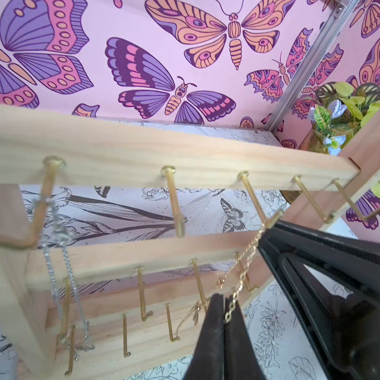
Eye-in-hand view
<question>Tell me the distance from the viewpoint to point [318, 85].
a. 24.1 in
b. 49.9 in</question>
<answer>a</answer>
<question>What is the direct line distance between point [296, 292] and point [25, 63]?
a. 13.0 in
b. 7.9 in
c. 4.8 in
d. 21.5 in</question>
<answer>d</answer>
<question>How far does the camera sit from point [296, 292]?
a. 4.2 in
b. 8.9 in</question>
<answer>a</answer>
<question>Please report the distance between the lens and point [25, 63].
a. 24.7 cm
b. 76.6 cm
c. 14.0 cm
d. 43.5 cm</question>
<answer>d</answer>
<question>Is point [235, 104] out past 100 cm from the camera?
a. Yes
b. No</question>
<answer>b</answer>
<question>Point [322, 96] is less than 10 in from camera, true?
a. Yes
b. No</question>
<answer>b</answer>
